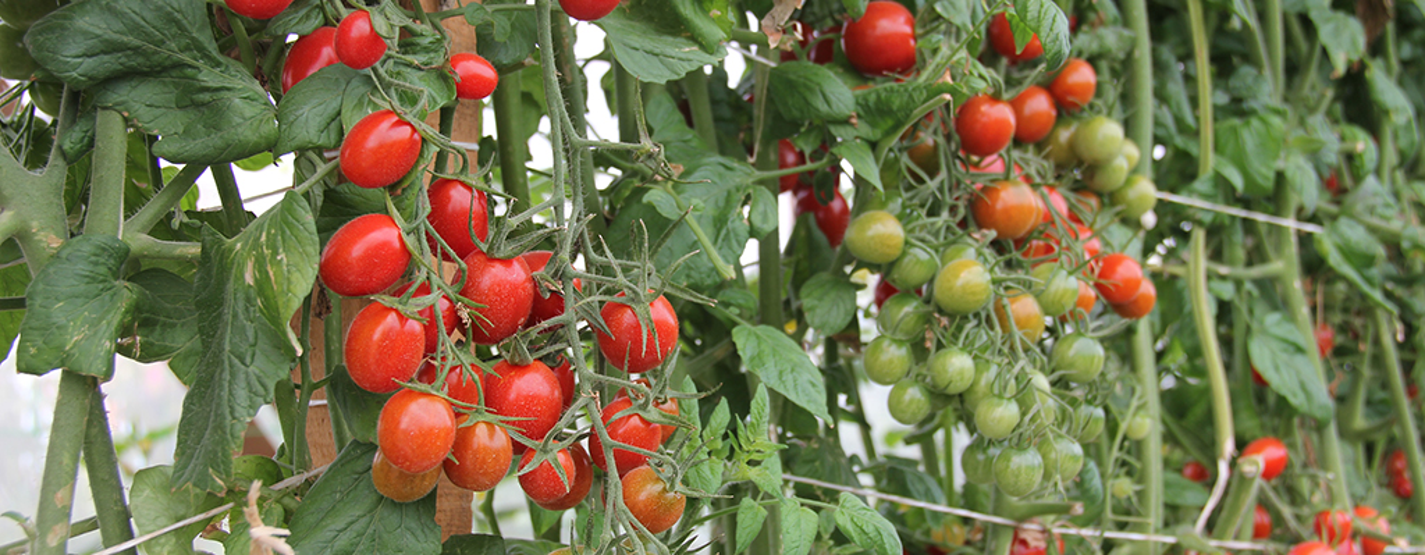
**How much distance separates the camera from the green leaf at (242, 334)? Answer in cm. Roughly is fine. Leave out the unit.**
33

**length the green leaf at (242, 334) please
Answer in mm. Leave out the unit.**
100

